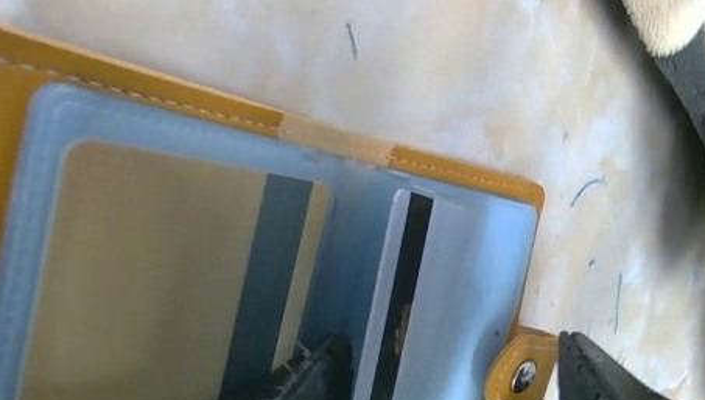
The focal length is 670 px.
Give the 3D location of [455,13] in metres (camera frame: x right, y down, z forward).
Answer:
(0.024, -0.043, 0.160)

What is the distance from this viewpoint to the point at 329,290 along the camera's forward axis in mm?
136

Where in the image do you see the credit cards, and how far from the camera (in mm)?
(467,307), 162 mm

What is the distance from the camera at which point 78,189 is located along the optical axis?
3.59 inches

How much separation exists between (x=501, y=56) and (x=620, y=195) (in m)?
0.081

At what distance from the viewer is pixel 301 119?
5.46 inches

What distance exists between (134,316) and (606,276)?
17.5cm

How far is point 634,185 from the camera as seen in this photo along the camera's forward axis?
0.227m

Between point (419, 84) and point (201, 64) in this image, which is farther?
point (419, 84)

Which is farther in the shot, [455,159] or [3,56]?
[455,159]

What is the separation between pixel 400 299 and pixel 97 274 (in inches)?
2.44

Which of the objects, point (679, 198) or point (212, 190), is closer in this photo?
point (212, 190)

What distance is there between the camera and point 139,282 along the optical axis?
0.100 m

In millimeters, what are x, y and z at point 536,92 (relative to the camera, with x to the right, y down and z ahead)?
(51, -30, 183)

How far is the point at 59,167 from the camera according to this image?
8.9cm

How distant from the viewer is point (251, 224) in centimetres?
11.5

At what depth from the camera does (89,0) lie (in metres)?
0.112

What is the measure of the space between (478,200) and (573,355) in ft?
0.158
